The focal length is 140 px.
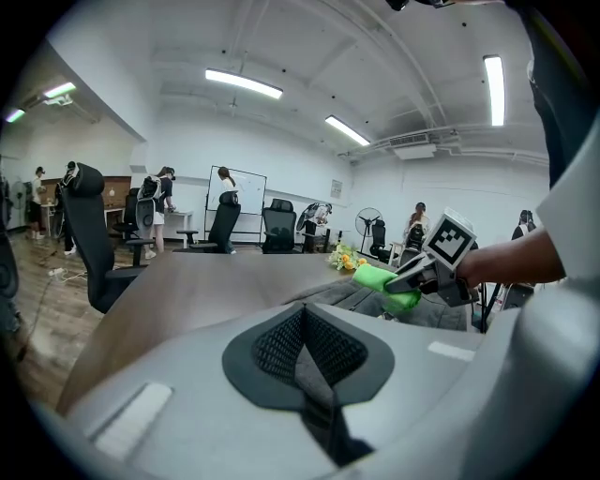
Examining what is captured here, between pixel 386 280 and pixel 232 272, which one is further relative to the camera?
pixel 232 272

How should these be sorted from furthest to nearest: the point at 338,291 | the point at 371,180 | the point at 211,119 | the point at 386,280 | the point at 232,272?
the point at 371,180 → the point at 211,119 → the point at 232,272 → the point at 338,291 → the point at 386,280

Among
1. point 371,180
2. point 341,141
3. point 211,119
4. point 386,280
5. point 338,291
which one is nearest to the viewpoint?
point 386,280

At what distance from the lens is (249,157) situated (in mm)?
2877

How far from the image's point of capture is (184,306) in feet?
0.791

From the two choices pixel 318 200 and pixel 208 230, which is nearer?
pixel 208 230

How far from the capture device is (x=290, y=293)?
0.388 m

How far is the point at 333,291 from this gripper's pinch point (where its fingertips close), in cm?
24.7

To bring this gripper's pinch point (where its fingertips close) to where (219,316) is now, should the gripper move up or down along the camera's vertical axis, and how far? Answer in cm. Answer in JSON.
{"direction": "down", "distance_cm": 11.5}

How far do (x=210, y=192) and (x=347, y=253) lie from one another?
2791 millimetres

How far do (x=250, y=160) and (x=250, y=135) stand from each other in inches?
24.00

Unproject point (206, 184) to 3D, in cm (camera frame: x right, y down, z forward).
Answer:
(-201.6, -110.7, 262.6)

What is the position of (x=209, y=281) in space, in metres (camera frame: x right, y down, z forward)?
(-0.266, 0.135, 0.362)

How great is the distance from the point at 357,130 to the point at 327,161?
47.96 inches

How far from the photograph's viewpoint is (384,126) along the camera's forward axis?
2.445 metres

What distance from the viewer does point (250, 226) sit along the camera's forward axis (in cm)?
326.2

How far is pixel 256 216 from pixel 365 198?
318.3 centimetres

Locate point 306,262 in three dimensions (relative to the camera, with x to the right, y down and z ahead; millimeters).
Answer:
(27, 130, 687)

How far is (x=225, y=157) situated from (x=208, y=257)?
3.041m

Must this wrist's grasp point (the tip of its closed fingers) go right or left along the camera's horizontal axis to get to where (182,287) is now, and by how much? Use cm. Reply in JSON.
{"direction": "left", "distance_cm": 32.0}

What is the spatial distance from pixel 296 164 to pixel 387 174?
2.515 meters

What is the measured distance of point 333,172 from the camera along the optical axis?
400.2 cm

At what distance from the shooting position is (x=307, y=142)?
3.424m

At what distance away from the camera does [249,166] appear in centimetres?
293.1

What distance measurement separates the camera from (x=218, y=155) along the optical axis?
2563 millimetres

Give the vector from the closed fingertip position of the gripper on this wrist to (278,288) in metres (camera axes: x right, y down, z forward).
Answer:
(-0.073, 0.106, 0.299)
